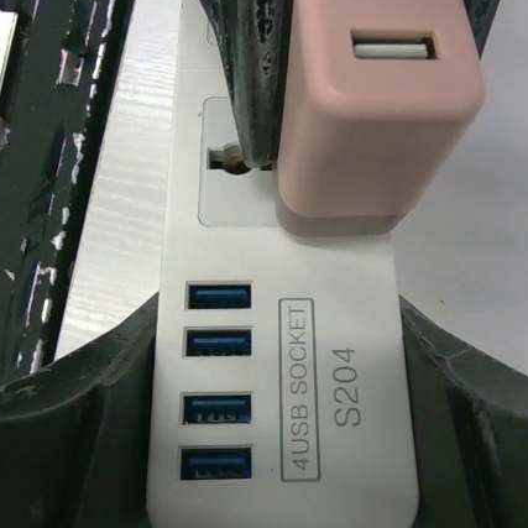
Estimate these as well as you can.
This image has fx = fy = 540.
<question>The plug at (383, 100) on the left side of the tool? Answer yes or no.</question>
<answer>no</answer>
<question>For alignment with the white power strip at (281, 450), what lateral step should the arm take? Use a full sentence.</question>
<answer>The off-center distance of the white power strip from the gripper centerline is 0.001 meters right.</answer>
<question>I'd like the distance from the camera to the white power strip. Use a full sentence.</question>
<answer>The depth of the white power strip is 0.096 meters.</answer>
